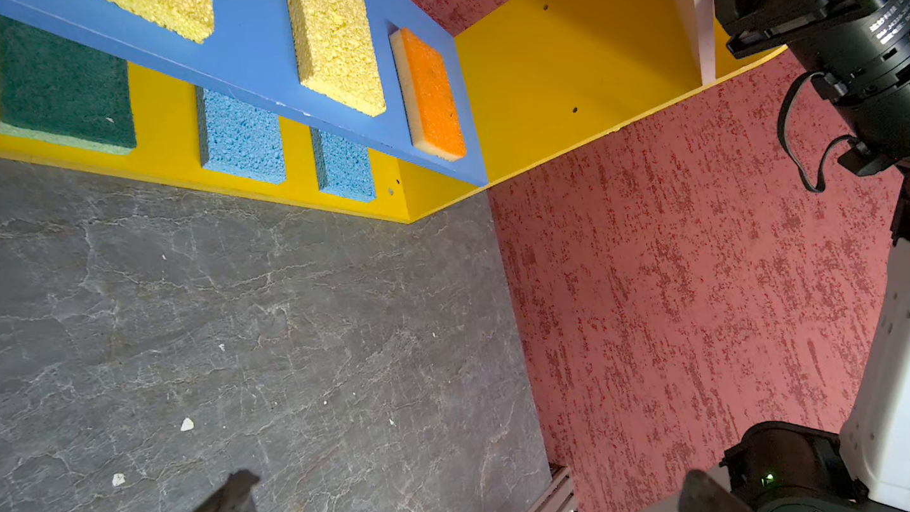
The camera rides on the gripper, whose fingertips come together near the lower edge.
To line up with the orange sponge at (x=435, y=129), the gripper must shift left.
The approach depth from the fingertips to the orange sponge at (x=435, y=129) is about 36.9 cm.
